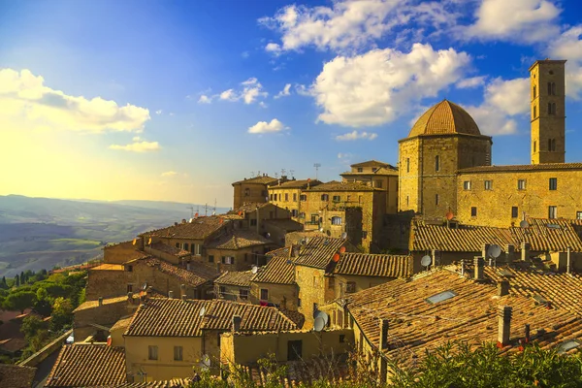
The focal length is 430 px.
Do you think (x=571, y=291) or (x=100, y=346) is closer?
(x=571, y=291)

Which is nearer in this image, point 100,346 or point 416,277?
point 416,277

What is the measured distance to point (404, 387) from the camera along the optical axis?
757 cm

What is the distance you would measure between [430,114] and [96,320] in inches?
1498

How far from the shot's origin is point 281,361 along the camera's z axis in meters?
14.4

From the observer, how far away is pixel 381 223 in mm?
46312

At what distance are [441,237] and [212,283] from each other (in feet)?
64.2

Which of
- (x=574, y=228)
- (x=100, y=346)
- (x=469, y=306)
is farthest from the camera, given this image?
(x=574, y=228)

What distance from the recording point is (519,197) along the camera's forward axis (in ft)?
131

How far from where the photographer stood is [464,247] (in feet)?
83.7

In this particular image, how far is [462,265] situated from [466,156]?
99.9 ft

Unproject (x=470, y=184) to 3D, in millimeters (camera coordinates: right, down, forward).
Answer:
(17926, -918, 43188)

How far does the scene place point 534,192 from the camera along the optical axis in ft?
128

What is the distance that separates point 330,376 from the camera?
1281 cm

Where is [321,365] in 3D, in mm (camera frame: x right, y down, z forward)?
(968, 5421, 13727)

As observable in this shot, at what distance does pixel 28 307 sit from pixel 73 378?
4942 centimetres

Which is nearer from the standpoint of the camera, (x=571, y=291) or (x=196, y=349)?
(x=571, y=291)

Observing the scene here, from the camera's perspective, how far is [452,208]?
44.6 meters

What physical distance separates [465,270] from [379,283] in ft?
20.6

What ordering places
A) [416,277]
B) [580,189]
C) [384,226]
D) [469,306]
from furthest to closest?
1. [384,226]
2. [580,189]
3. [416,277]
4. [469,306]

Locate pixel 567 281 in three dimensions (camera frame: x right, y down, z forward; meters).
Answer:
(10.20, 3.23, 15.96)

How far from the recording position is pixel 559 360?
704 centimetres

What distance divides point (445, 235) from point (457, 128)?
2228cm
